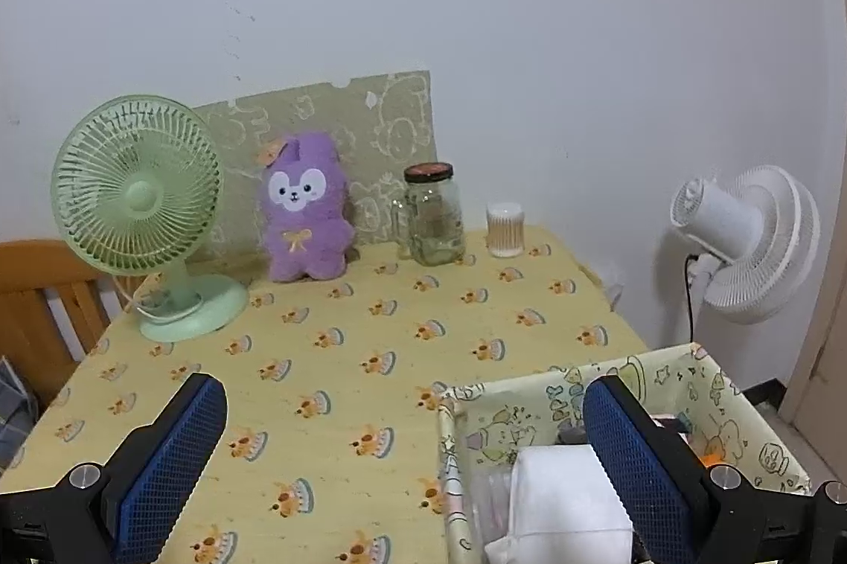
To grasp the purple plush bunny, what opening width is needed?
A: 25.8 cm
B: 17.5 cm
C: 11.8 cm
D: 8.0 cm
C
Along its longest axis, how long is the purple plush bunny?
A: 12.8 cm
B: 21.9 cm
B
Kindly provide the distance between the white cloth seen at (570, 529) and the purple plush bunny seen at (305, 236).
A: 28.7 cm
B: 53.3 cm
B
